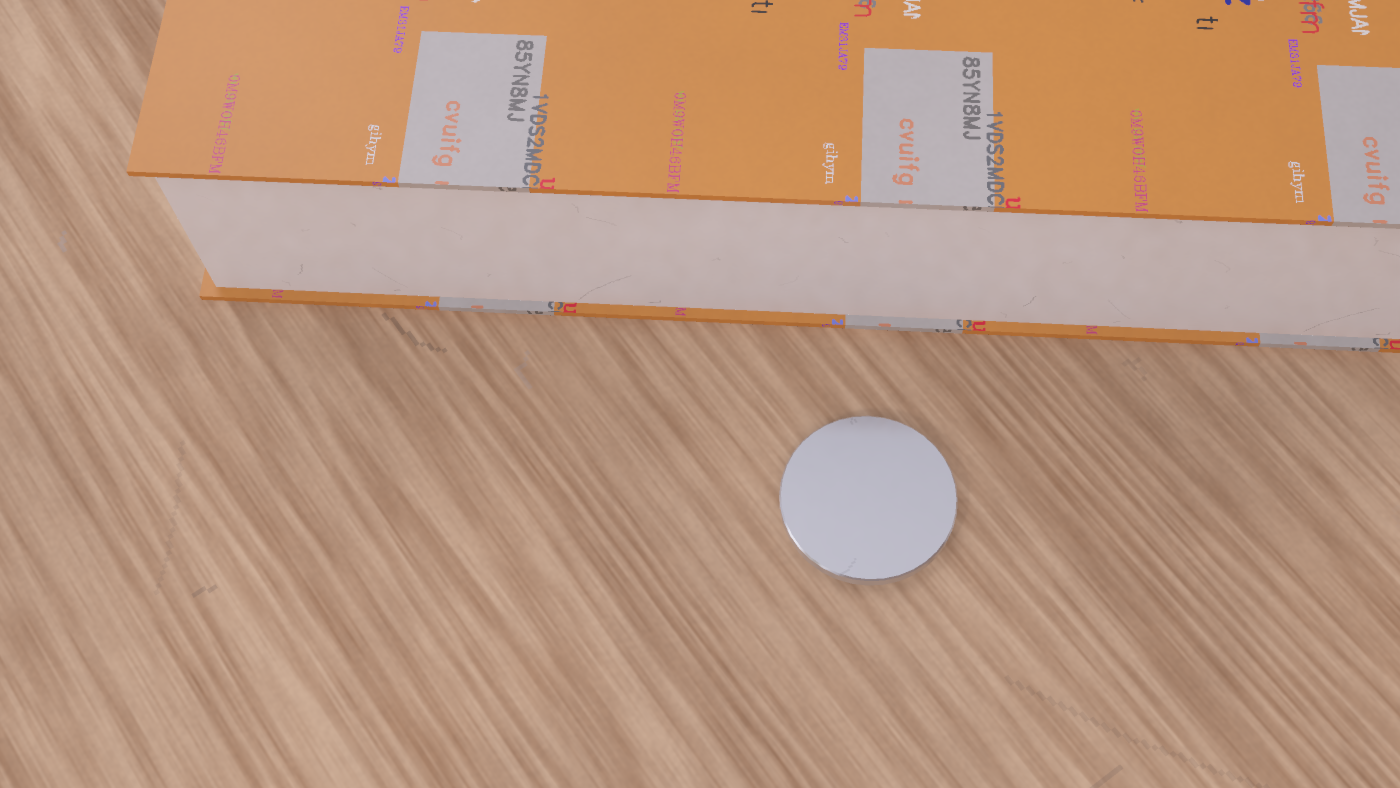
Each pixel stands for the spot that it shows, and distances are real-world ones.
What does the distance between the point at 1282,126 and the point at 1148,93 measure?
16mm

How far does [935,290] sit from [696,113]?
0.039 m

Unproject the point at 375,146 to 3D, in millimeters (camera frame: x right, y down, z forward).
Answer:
(-38, -29, 202)

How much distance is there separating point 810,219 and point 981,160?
21 millimetres

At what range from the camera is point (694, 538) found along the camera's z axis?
21.4cm

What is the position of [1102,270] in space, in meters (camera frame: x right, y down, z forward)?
(0.049, -0.015, 0.212)

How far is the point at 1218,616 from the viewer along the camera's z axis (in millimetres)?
209

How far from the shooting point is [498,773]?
20.2cm

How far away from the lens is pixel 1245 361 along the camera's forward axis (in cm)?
22.3

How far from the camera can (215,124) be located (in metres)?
0.204

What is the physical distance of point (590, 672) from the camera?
0.679 feet

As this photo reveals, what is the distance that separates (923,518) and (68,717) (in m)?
0.105

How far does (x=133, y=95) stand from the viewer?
24.4 centimetres

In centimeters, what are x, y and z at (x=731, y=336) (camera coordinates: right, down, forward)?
(0.4, -0.7, 22.6)

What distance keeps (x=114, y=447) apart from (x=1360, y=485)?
0.157m

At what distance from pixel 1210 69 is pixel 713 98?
59mm

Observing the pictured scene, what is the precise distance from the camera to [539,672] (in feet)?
0.680

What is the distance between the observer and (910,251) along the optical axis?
21.0 centimetres
